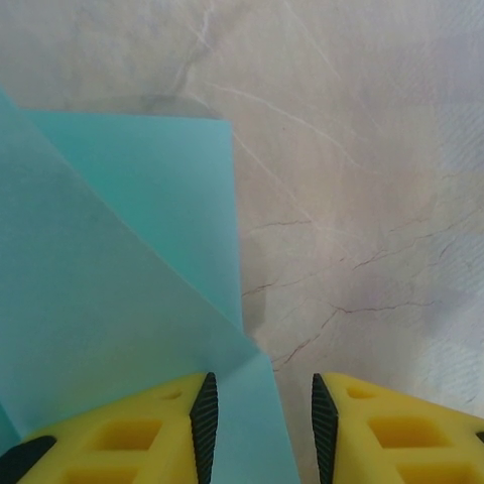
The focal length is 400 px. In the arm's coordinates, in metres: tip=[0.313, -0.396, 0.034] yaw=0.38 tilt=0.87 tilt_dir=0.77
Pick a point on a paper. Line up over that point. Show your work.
Paper: pixel (79, 312)
Where the gripper would land: (231, 377)
Error right in the image ~ -0.035 m
Error up in the image ~ 0.027 m
Image right, in the arm's axes = (cos(yaw), sin(yaw)) = (cos(0.38), sin(0.38)) = (0.929, 0.371)
Image up, in the arm's axes = (-sin(yaw), cos(yaw)) = (-0.371, 0.929)
Move = error right * image right + error up * image up = -0.035 * (0.929, 0.371) + 0.027 * (-0.371, 0.929) = (-0.043, 0.012) m
New position = tip + move = (0.313, -0.396) + (-0.043, 0.012) = (0.270, -0.384) m
Length of the move = sqrt((-0.043)**2 + 0.012**2) = 0.045 m
Already lined up (within 0.02 m)? 0.045 >= 0.02, so no
